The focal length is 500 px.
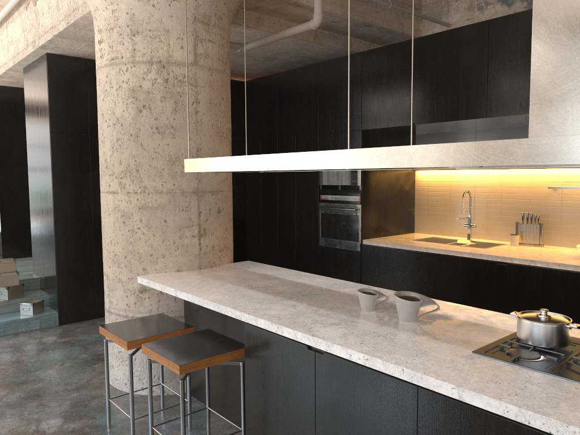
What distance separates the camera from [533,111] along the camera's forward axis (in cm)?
175

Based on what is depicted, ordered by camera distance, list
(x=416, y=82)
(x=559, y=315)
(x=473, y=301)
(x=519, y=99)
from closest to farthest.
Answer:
(x=559, y=315) < (x=519, y=99) < (x=473, y=301) < (x=416, y=82)

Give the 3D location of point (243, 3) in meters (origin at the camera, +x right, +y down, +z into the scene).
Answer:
(-0.45, -2.05, 4.80)

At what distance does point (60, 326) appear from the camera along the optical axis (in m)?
5.66

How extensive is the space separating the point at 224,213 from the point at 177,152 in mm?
636

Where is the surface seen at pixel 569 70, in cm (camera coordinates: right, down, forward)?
(92, -48, 165)

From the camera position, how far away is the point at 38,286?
617 cm

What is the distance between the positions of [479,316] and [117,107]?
2861 millimetres

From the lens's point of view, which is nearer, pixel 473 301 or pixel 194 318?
pixel 194 318

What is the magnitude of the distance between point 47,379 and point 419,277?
3526 millimetres

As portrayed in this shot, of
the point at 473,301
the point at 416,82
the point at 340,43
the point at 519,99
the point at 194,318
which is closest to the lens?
the point at 194,318

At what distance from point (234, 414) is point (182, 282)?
0.96m

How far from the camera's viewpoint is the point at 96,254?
19.4ft

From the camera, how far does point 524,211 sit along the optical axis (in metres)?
5.25

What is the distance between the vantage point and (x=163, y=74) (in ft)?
12.0

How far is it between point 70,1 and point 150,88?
58.4 inches

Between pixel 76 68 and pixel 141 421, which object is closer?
pixel 141 421

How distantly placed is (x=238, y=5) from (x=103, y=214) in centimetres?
207

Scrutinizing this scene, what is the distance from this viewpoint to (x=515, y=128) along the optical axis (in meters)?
5.27

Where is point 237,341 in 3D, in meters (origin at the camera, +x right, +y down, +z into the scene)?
(-0.31, 0.73, 2.96)

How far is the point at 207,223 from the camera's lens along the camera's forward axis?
3.91m

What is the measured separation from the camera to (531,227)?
16.7 feet

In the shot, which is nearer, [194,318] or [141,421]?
[141,421]
